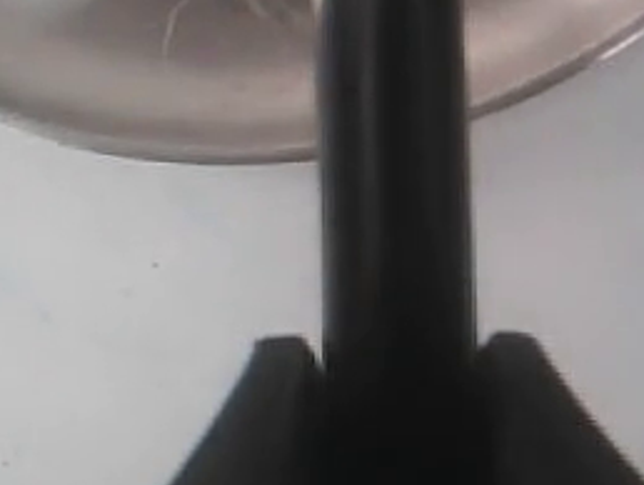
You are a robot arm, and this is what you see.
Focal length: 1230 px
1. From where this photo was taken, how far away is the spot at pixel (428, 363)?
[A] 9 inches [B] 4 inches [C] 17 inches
[B] 4 inches
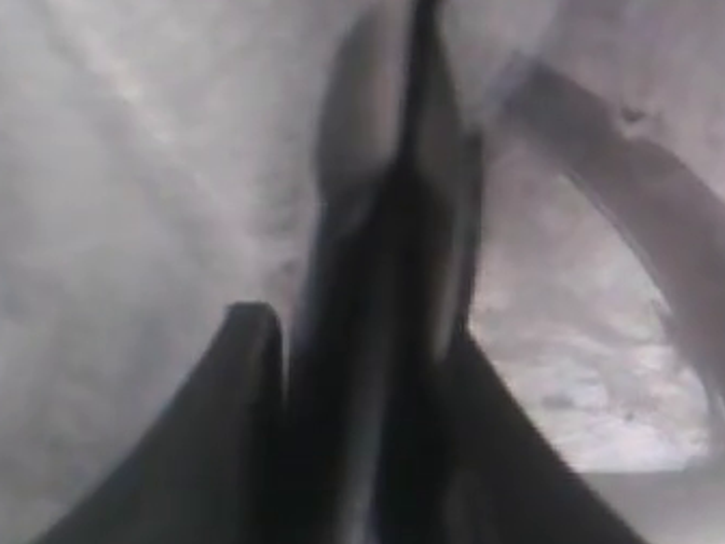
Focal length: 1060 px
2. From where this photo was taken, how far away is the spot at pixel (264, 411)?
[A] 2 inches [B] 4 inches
[B] 4 inches
